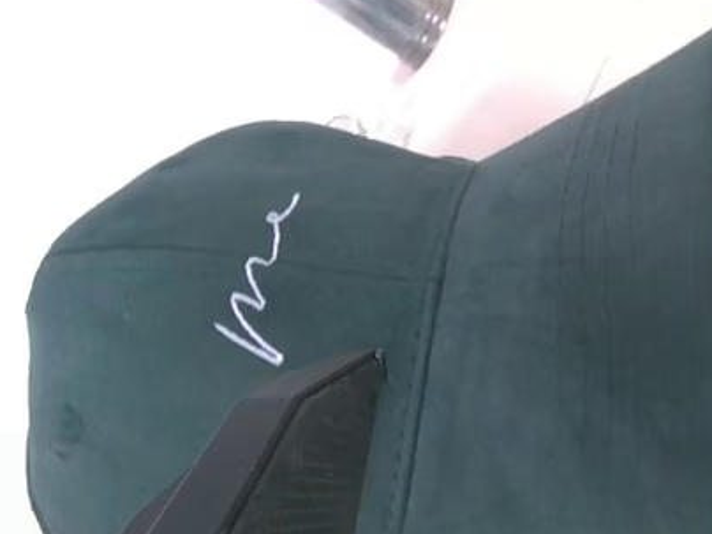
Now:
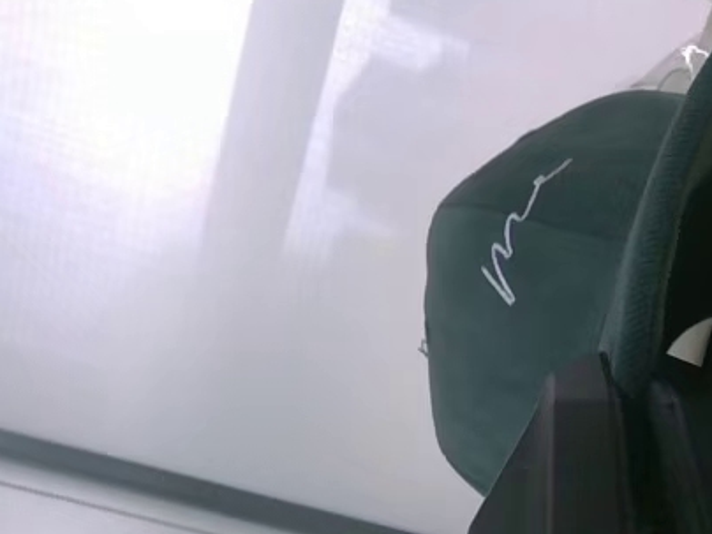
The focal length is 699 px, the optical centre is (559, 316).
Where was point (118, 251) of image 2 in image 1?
out of view
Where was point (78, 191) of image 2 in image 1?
out of view
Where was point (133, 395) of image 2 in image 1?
out of view
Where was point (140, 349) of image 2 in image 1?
out of view
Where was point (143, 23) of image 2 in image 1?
out of view
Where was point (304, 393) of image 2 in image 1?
out of view
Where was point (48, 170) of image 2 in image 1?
out of view
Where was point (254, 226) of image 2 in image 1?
out of view
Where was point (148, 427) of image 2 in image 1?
out of view
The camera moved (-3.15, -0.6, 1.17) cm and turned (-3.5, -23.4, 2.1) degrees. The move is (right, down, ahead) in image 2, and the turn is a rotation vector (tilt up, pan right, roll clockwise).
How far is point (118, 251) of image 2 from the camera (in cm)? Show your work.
Match in image 1: out of view, so can't triangulate
Depth by eye ≈ 74.4 cm
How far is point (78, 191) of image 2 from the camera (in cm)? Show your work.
Match in image 1: out of view, so can't triangulate
Depth by eye ≈ 71.6 cm
